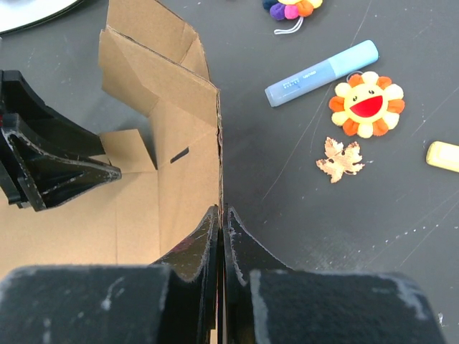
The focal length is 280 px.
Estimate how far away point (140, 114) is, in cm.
34.8
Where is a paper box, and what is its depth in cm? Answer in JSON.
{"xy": [128, 221], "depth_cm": 33.6}
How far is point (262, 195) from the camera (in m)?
0.307
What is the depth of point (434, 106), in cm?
27.9
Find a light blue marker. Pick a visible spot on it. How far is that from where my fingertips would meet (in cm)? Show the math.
Where the fingertips would meet: at (222, 212), depth ≈ 14.9 cm
Light blue marker: at (363, 54), depth ≈ 28.2 cm
Ahead = object depth − fingertip depth = 28.2 − 14.9 = 13.3 cm
Right of the fingertips ≈ 14.0 cm
Down from the fingertips ≈ -14.2 cm
Straight-line distance = √(ahead² + right² + down²) = √(13.3² + 14.0² + (-14.2)²) = 24.0 cm
